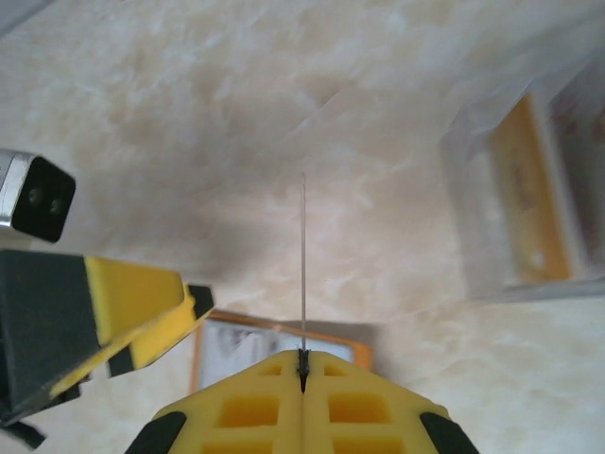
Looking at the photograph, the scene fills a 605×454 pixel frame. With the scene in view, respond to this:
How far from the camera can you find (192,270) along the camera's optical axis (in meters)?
0.332

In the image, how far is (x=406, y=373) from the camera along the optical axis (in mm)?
233

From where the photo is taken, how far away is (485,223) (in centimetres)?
21.9

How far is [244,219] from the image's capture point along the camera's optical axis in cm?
31.0

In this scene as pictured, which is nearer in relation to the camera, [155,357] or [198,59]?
[155,357]

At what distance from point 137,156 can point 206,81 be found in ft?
0.362

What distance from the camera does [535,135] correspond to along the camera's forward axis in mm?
165

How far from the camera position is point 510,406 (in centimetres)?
20.4

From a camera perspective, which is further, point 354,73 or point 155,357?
point 354,73

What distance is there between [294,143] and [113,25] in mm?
315

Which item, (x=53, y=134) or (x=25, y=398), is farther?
(x=53, y=134)

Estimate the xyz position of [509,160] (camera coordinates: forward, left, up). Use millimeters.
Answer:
(192, -108, 37)

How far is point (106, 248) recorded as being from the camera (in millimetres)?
395

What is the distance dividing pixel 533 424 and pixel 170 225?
1.027 ft

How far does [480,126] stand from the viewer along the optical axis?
0.228m

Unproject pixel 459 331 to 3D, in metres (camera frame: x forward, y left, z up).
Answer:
(0.221, -0.094, -0.060)

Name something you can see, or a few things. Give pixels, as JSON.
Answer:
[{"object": "credit card", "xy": [302, 265]}]

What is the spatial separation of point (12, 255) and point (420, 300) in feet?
0.689
